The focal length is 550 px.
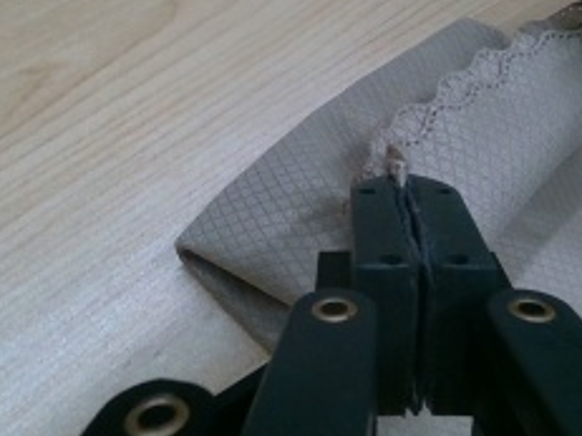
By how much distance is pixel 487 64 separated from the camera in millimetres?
126

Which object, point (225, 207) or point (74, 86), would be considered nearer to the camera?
point (225, 207)

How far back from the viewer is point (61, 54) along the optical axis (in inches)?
6.93

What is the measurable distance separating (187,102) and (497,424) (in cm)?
13.3

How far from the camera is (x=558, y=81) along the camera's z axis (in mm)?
122

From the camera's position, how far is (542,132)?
4.64 inches

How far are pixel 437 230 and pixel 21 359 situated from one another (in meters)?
0.104

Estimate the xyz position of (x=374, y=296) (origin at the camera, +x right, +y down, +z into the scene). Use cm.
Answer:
(1.2, 1.1, 7.7)

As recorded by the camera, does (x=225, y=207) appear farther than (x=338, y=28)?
No

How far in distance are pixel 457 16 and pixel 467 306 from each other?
15.5 cm

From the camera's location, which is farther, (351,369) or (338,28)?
(338,28)

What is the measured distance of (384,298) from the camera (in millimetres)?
77

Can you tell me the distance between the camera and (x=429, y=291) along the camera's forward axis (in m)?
0.077

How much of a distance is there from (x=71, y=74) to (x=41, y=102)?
0.013 meters

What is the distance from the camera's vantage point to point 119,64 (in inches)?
6.93

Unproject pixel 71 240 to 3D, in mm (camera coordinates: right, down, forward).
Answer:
(-57, 6, 149)

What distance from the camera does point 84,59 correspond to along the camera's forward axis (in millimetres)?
176
